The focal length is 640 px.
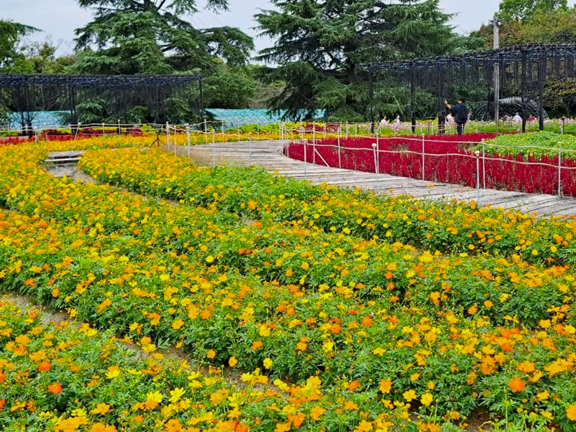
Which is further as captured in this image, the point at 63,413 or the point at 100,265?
the point at 100,265

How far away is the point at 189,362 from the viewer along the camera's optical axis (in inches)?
182

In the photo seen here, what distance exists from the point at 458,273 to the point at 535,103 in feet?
88.7

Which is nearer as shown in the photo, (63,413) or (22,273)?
(63,413)

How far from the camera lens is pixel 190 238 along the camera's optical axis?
23.1 ft

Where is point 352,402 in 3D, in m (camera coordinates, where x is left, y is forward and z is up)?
(-0.33, 3.23, -0.95)

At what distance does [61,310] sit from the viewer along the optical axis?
5578 mm

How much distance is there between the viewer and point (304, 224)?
8.11 metres

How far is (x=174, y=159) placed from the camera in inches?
529

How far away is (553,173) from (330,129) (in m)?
18.1

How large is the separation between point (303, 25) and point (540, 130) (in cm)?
1667

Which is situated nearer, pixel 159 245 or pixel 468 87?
pixel 159 245

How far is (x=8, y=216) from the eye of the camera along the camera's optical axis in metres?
8.34

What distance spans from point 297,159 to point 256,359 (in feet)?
41.1

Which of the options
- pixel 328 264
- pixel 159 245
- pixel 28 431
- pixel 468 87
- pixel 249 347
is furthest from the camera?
pixel 468 87

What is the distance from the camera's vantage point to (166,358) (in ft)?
15.1

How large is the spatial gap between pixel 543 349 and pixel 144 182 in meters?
8.75

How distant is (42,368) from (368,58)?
32706 millimetres

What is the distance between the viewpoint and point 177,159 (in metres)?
13.4

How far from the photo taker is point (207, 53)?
1417 inches

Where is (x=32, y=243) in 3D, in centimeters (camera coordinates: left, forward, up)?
(266, 662, -29)

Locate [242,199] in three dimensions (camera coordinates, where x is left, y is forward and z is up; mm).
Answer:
(666, 9234, 239)

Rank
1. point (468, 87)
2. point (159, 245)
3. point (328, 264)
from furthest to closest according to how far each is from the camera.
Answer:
point (468, 87)
point (159, 245)
point (328, 264)
